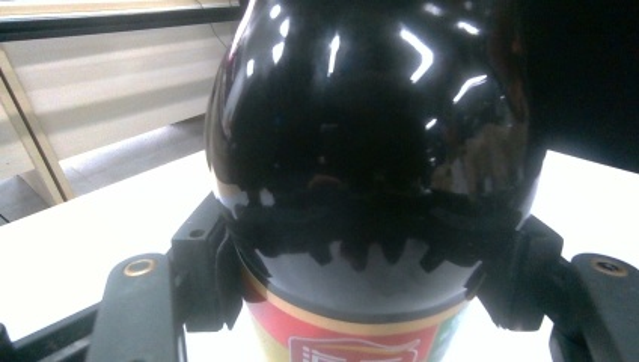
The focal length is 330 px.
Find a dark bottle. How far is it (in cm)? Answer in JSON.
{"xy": [374, 162], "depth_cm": 4.9}
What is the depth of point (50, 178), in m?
1.163
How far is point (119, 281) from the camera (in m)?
0.063
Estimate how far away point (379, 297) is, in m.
0.062
